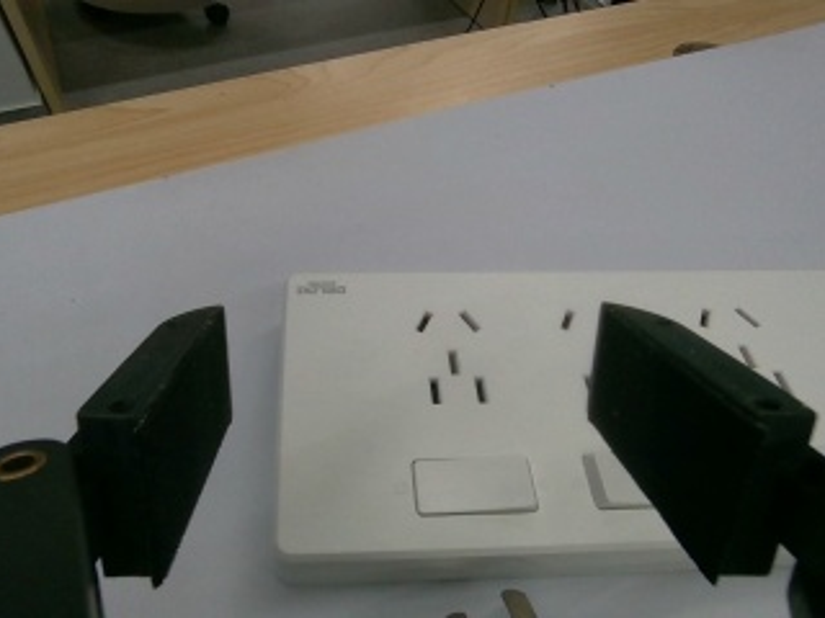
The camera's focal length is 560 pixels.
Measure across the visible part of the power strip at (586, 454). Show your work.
Actual size ≈ 8.9 cm
Edge pixels: (585, 275), (587, 574)
Apparent size = √((587 − 585)² + (574 − 275)²) = 299 px
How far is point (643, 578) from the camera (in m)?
0.147
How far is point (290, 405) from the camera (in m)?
0.150
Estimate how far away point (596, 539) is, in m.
0.131
